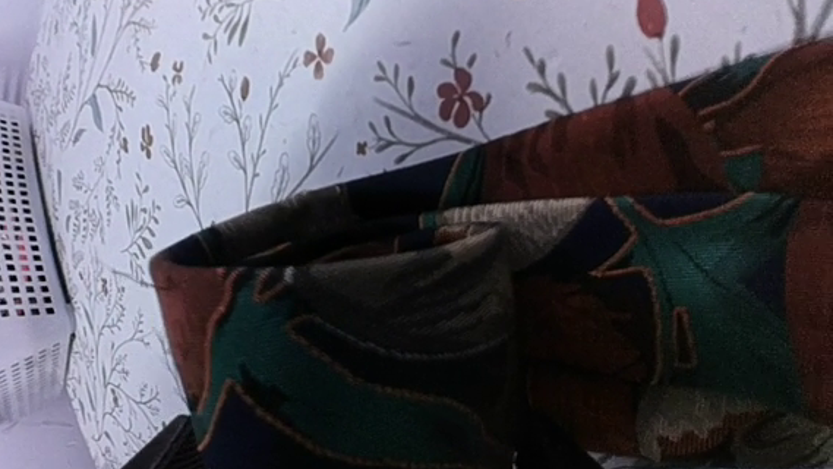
<question>How much farther forward along the gripper's axis is the basket at 10,318 than the fingertips, in cm? Just the number.</question>
<answer>18.1</answer>
<question>Does the patterned cloth at 609,271 lie left or right of the jaws?</question>
<answer>right</answer>
<question>Which way must you shift to be aligned with the basket at 10,318: left or right?</question>
<answer>left</answer>
<question>What distance separates the patterned cloth at 609,271 from the camera, in cm? Just the number.</question>
<answer>8.0</answer>
